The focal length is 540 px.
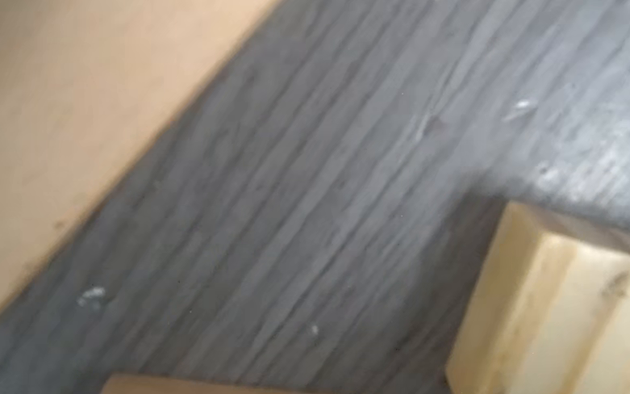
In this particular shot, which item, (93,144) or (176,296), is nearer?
(93,144)

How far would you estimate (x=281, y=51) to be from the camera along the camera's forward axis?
77mm

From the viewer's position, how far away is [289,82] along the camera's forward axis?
7.8cm

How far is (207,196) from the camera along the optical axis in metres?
0.08

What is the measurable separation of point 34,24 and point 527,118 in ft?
0.22

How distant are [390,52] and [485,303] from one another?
3.7 centimetres

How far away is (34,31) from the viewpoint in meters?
0.06

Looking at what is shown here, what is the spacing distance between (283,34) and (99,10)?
25 mm

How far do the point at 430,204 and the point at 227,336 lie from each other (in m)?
0.04

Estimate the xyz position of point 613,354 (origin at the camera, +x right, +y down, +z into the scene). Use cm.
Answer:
(4.1, 2.0, 7.5)

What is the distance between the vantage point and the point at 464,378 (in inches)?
3.21

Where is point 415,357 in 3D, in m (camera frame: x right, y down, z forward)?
(0.017, 0.025, 0.090)

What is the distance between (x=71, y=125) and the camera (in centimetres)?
6.6

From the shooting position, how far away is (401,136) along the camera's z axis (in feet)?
0.26

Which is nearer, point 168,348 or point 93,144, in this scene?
point 93,144

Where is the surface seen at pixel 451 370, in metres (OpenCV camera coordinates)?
(0.022, 0.026, 0.087)

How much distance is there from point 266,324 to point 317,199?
22mm

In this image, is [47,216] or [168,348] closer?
[47,216]

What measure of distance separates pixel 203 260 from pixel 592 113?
62 mm

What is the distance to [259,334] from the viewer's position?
8.9cm

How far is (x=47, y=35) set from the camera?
0.06m
